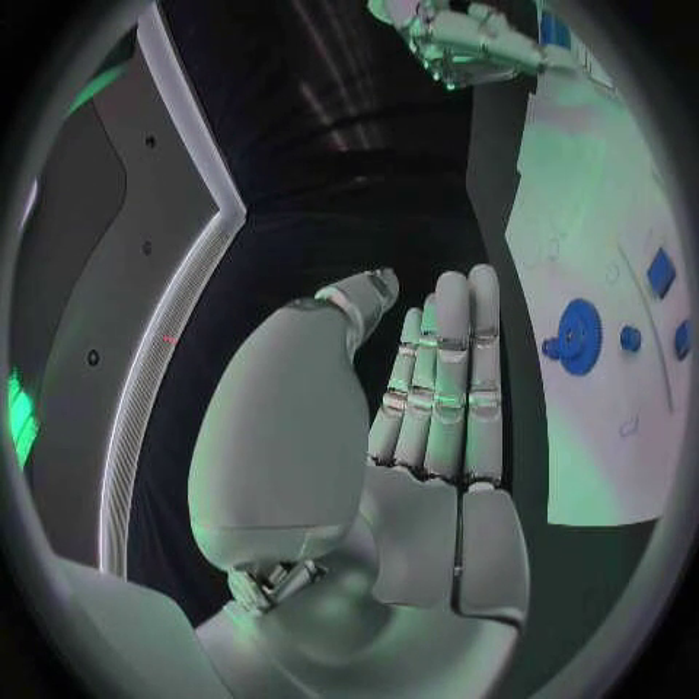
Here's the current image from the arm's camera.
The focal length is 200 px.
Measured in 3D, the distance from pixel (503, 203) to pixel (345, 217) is 868 millimetres.
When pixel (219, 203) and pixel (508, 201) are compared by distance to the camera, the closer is pixel (508, 201).
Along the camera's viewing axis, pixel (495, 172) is 300 millimetres out.
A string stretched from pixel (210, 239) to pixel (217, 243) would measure 79 millimetres.
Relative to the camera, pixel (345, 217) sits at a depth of 1009 millimetres.
